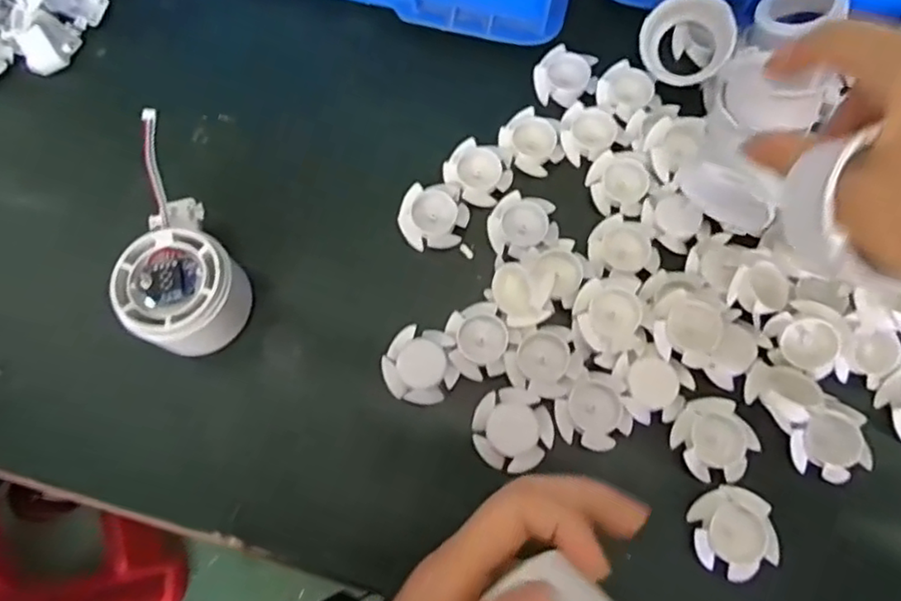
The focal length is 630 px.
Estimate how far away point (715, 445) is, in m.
0.322
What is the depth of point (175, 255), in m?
0.311
